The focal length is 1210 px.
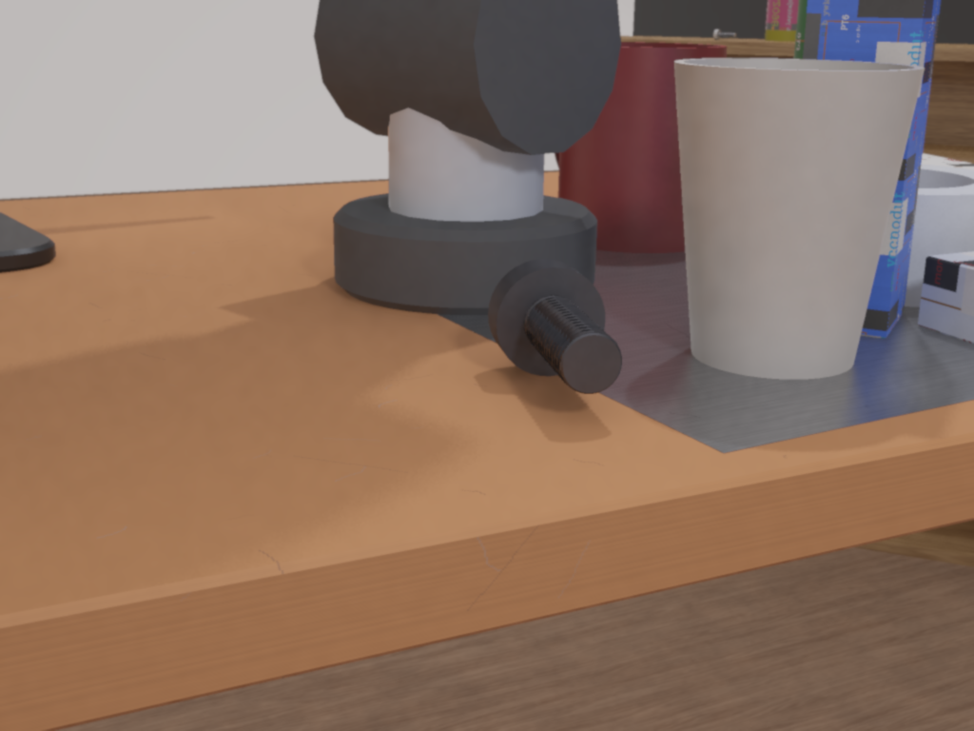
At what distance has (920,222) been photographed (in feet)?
1.66

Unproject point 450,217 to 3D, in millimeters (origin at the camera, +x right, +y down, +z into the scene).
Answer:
(-15, -62, 501)

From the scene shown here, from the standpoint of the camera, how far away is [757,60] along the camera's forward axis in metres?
0.45

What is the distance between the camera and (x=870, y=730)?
130.2cm

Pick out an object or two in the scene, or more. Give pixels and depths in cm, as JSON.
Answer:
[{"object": "bolt", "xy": [555, 325], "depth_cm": 37.6}]

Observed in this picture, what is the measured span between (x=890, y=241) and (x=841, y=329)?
0.211 ft

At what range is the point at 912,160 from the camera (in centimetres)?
46.1

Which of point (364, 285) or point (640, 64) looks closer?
point (364, 285)

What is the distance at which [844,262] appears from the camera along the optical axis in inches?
15.74

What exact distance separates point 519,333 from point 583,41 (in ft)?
0.50

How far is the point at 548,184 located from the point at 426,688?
724 mm

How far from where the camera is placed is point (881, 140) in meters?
0.39

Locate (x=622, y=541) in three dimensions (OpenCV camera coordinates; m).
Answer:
(0.035, 0.046, 0.314)

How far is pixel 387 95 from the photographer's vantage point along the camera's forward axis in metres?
0.50

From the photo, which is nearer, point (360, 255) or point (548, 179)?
point (360, 255)

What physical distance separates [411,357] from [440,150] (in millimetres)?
105

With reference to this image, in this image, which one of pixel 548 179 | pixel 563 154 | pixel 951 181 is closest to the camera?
pixel 951 181

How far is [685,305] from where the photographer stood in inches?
20.23
